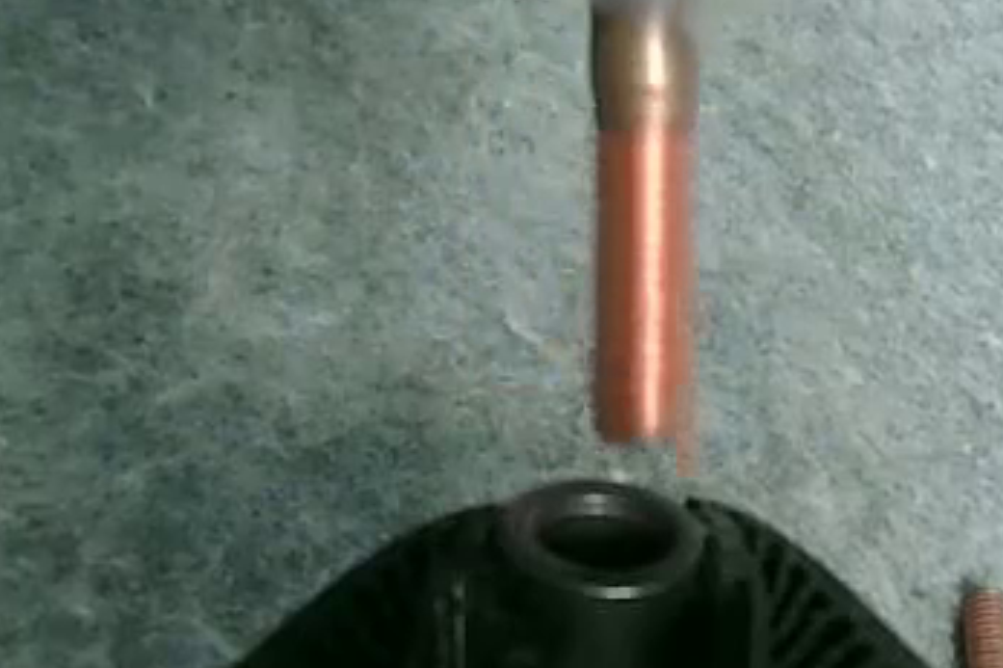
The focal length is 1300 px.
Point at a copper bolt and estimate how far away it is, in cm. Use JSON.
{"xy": [640, 53], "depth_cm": 10.1}
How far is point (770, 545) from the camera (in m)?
0.120
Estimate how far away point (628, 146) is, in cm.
10.4
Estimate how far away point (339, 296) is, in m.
0.212
